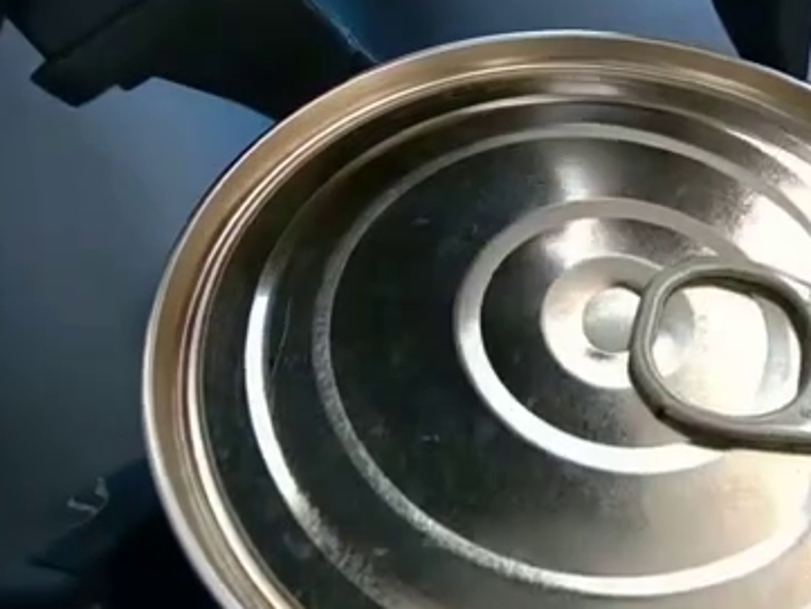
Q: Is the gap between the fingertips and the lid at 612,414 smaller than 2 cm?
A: no
